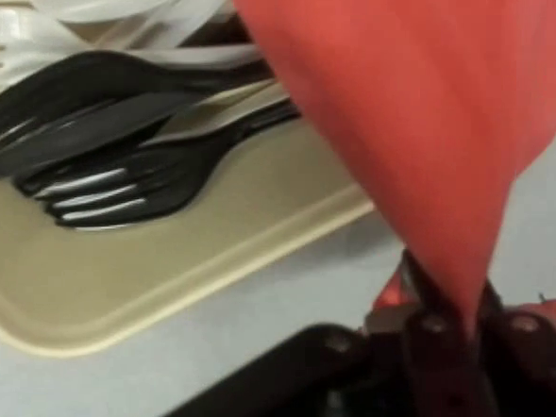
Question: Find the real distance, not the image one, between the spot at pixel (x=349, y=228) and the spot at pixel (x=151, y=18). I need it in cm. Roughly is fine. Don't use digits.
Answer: Thirteen centimetres.

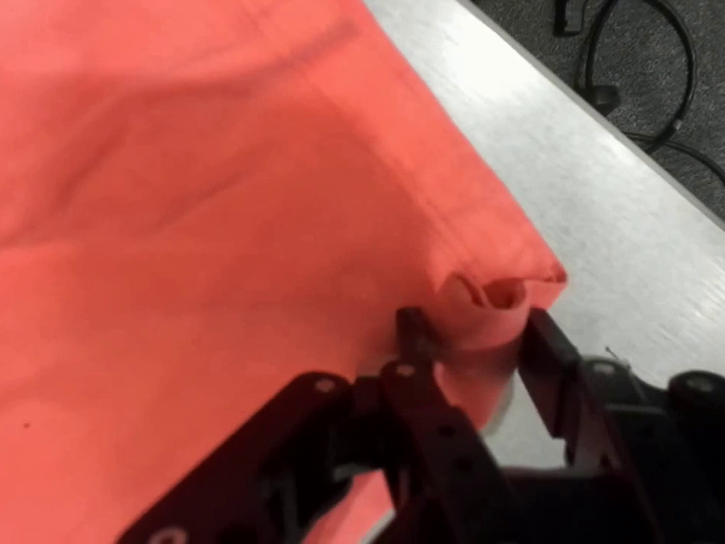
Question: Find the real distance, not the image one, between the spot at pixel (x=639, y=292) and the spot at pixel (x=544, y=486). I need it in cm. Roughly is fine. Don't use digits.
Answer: Eleven centimetres.

